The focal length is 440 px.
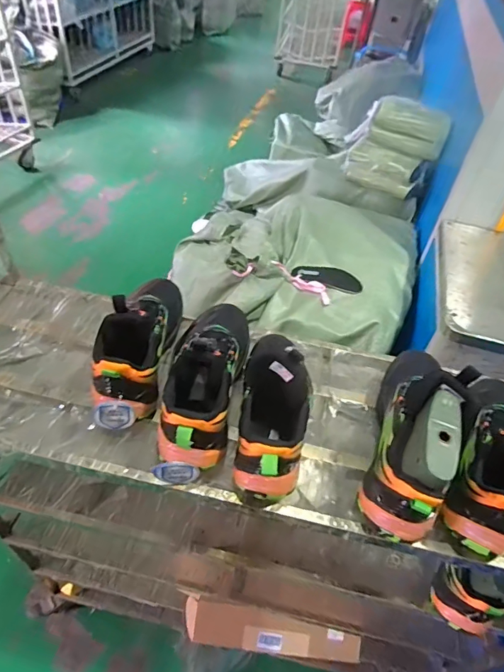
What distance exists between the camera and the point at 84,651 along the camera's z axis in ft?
3.88

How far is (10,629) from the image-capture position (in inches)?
48.47

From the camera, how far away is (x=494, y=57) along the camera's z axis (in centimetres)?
149.5

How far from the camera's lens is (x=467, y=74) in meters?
1.69

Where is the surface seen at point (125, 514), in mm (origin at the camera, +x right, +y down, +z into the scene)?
(-210, 299, 726)

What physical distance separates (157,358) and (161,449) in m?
0.12

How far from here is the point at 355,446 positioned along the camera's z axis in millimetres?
602

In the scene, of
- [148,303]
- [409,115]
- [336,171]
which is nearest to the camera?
[148,303]

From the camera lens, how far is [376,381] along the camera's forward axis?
0.69m

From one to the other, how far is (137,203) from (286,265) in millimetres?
1584

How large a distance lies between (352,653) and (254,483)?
70.4 cm

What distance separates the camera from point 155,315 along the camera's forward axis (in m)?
0.61

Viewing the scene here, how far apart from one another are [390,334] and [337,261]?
0.29m

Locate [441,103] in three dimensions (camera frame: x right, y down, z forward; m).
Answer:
(0.760, -0.926, 1.831)

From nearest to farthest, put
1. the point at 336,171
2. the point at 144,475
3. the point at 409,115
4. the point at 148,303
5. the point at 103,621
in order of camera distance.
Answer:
the point at 144,475 < the point at 148,303 < the point at 103,621 < the point at 409,115 < the point at 336,171

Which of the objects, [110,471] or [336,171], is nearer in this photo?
[110,471]

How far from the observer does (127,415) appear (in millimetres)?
545

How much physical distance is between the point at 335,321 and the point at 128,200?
1847mm

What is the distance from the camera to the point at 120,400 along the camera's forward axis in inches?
20.99

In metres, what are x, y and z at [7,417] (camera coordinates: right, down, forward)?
(-0.325, 0.109, 0.585)

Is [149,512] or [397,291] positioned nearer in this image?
[149,512]

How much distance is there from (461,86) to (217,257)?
1144 mm

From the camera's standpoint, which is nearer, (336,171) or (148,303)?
(148,303)
